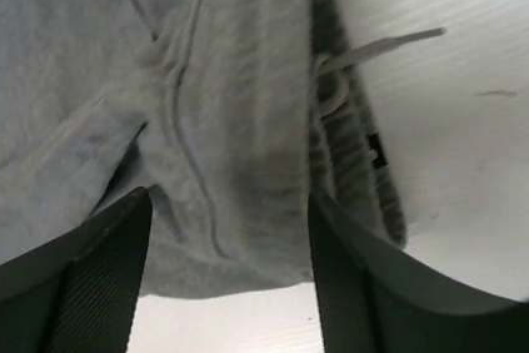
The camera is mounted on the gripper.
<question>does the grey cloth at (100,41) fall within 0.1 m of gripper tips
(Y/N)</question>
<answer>N</answer>
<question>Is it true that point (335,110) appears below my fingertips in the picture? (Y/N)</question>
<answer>N.</answer>
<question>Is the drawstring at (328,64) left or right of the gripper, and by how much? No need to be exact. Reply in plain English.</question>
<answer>Something like 0.04 m right.</answer>
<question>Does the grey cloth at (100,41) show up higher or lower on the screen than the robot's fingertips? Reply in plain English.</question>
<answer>The grey cloth at (100,41) is higher in the frame.</answer>
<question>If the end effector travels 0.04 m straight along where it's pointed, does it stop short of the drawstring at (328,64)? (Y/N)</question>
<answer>Y</answer>
